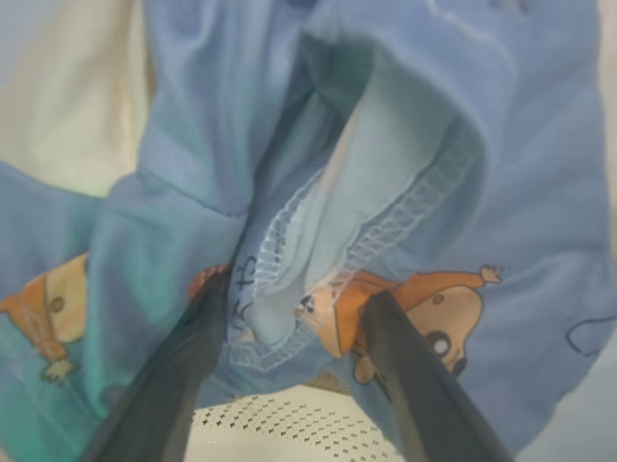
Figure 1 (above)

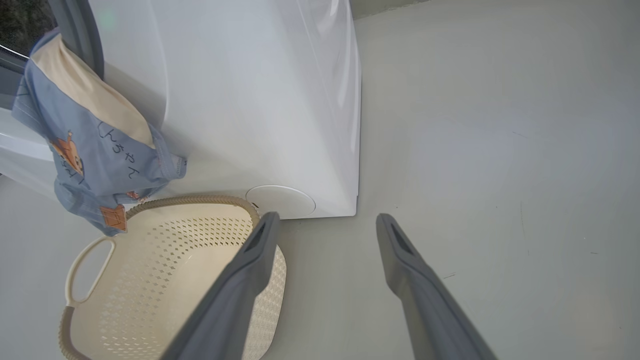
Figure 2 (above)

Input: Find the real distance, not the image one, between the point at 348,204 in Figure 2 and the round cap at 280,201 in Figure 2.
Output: They're about 10.5 centimeters apart.
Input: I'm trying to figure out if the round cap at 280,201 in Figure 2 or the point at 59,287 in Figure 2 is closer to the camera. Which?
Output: Closer: the round cap at 280,201 in Figure 2
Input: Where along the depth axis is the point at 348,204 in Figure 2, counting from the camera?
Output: Maybe 37.6 centimeters.
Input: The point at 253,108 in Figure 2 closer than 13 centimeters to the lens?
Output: Nope
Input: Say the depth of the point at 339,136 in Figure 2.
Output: The point at 339,136 in Figure 2 sits about 30.2 centimeters away.
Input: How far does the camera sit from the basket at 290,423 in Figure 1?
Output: 25.9 centimeters, roughly.
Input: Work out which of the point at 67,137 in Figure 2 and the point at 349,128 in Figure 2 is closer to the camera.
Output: The point at 67,137 in Figure 2 is closer to the camera.
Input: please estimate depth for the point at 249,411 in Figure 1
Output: It's about 24.9 centimeters away.
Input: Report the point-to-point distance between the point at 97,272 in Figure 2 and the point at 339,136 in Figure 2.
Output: I'd say 43.2 centimeters.
